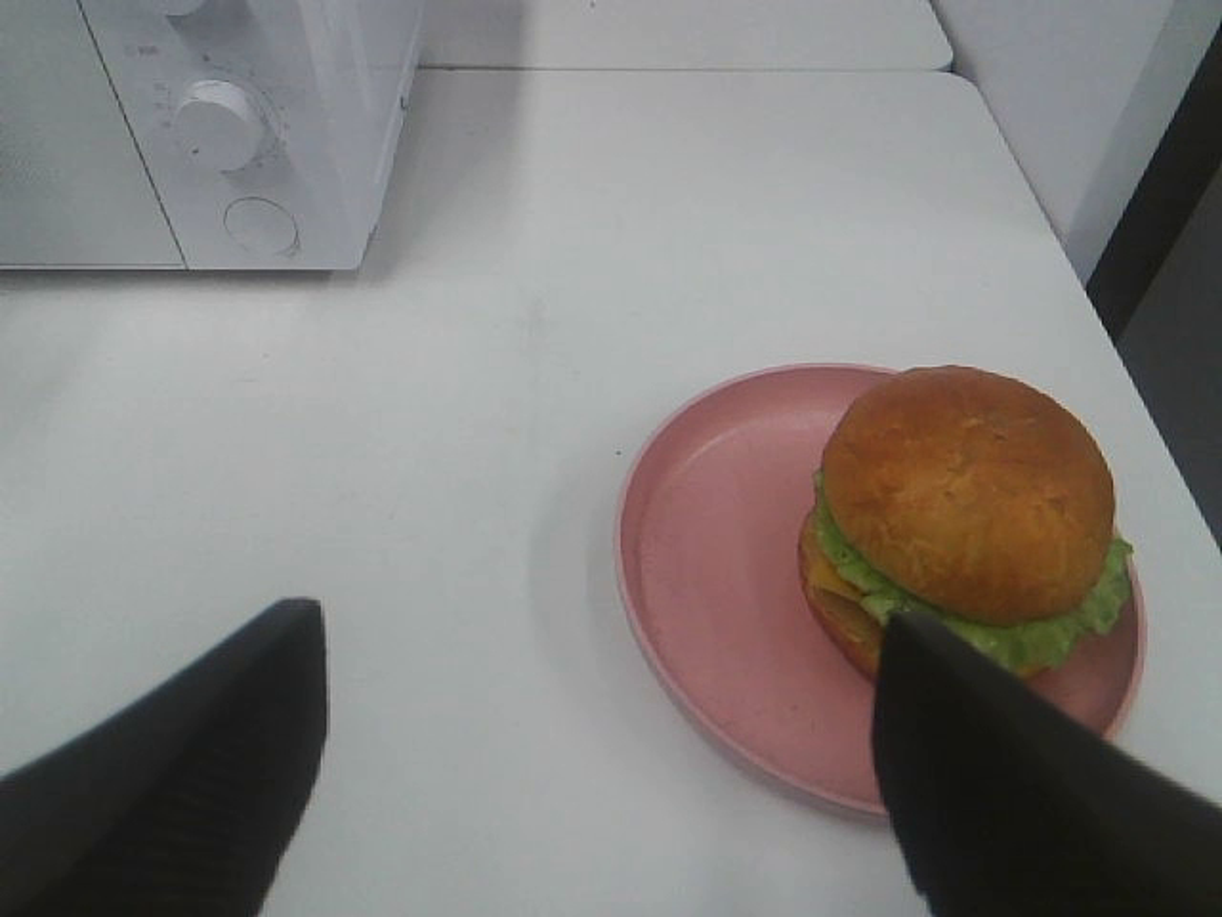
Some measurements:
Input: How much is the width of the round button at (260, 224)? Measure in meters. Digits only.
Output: 0.035
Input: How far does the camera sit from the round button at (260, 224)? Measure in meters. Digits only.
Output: 0.482
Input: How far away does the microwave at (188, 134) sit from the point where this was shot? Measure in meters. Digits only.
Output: 0.426
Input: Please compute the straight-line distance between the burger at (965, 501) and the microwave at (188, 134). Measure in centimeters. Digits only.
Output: 35.8
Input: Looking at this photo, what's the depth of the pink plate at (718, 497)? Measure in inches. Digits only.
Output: 16.8
